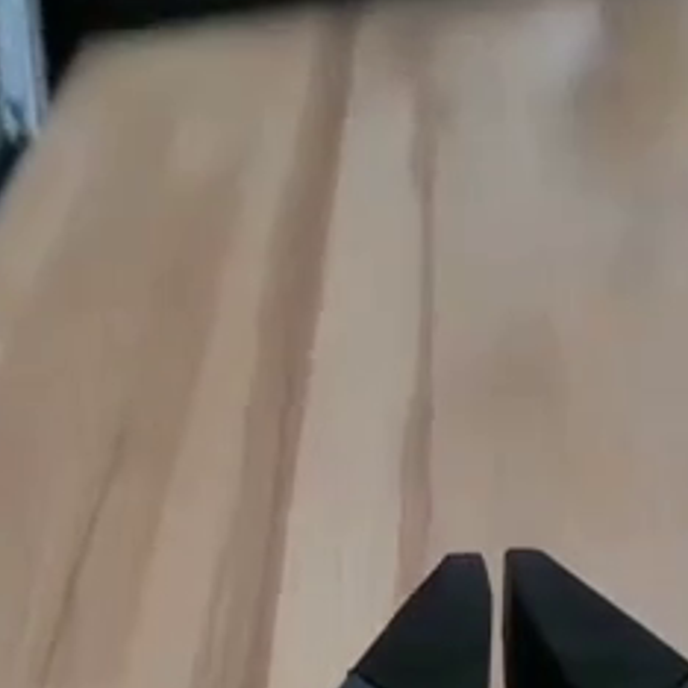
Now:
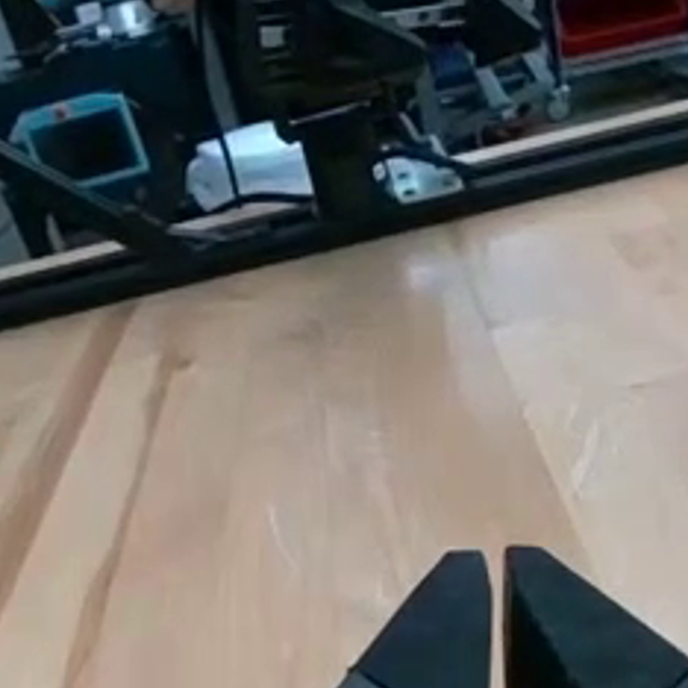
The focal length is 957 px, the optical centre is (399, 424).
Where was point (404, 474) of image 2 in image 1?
out of view
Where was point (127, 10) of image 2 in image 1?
out of view
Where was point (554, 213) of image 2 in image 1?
out of view
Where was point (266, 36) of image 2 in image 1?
out of view
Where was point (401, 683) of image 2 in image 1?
on the gripper
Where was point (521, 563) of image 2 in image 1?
on the gripper
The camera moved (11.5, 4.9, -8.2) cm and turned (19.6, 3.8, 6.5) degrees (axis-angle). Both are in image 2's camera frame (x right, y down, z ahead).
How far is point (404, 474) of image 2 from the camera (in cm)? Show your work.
Same point in image 1: out of view, so can't triangulate
Depth ~ 42.1 cm
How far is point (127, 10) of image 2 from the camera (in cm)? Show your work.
Same point in image 1: out of view, so can't triangulate
Depth ~ 251.3 cm
